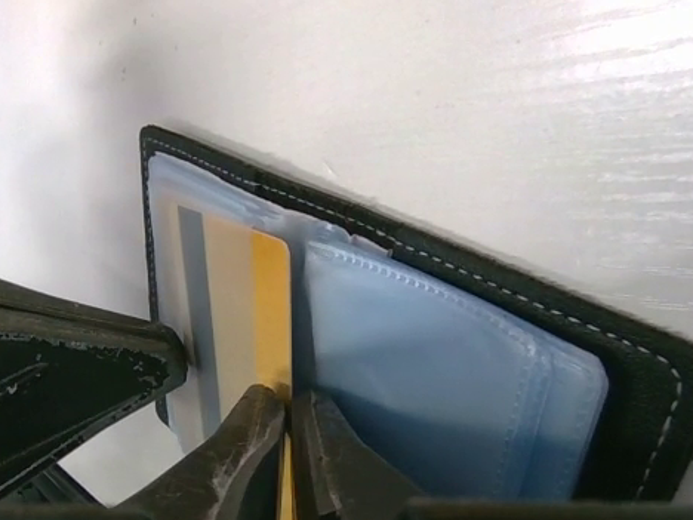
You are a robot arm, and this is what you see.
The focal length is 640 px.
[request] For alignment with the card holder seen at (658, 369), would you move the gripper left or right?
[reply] right
